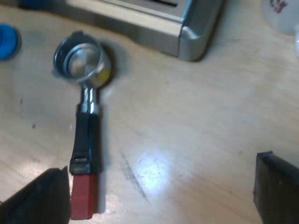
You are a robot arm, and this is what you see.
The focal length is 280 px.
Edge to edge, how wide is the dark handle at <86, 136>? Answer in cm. 3.0 cm
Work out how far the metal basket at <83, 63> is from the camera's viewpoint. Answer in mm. 343 mm
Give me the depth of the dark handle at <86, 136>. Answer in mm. 320 mm
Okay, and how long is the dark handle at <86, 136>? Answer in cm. 6.9 cm
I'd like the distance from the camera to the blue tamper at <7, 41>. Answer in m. 0.367 m
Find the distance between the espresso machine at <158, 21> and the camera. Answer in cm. 29.5 cm
